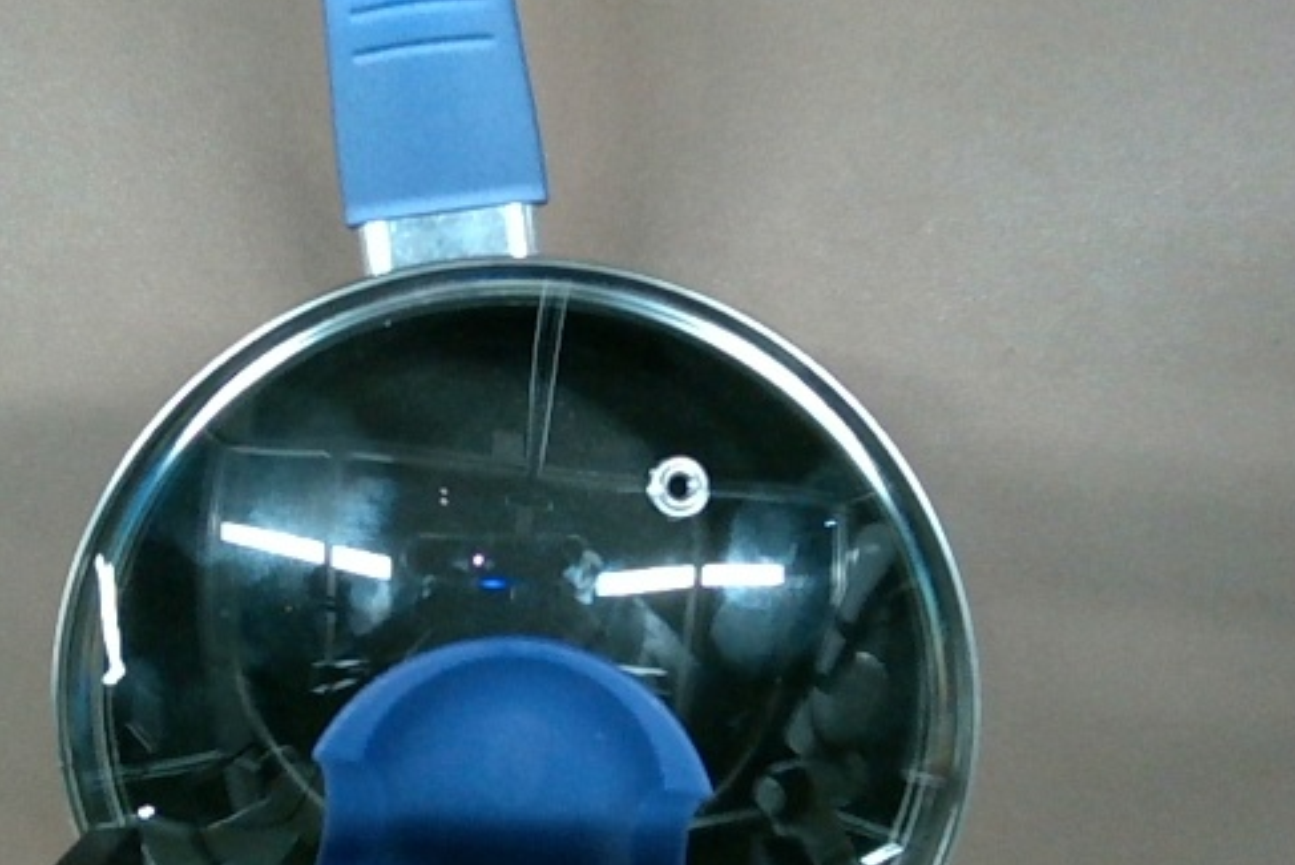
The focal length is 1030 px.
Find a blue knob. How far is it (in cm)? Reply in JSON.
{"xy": [514, 786], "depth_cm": 14.4}
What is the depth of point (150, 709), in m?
0.197
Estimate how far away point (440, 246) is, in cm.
19.0
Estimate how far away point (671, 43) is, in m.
0.255
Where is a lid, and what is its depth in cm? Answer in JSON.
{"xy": [573, 459], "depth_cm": 18.9}
